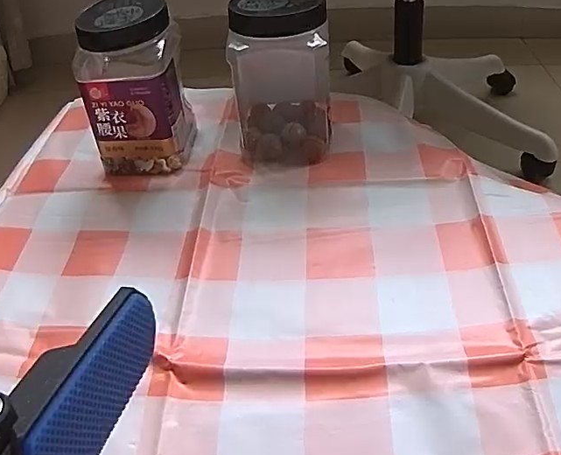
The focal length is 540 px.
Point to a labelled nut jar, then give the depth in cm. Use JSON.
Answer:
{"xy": [134, 94], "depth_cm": 48.5}

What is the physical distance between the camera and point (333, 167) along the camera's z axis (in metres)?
0.529

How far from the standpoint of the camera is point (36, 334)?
41.0 centimetres

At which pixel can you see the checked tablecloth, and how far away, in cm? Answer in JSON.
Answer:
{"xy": [296, 353], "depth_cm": 38.0}

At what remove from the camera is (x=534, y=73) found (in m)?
1.156

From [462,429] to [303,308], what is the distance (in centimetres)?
15.0

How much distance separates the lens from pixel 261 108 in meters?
0.506

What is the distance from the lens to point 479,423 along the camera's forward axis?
0.317 meters

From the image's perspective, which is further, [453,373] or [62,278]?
[62,278]

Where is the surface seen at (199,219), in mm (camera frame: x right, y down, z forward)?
(-74, -6, 491)

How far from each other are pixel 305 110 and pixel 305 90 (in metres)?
0.023

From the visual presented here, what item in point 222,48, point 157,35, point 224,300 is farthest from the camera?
point 222,48

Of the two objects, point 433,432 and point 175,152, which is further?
point 175,152

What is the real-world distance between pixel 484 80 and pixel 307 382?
90.3 centimetres

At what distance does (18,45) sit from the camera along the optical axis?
1.294 m

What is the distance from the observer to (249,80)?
1.584ft

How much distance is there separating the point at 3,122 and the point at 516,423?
4.346 ft

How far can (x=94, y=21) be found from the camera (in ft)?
1.508

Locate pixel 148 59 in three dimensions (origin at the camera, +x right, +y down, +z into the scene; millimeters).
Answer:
(-125, -149, 467)

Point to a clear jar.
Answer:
[280, 86]
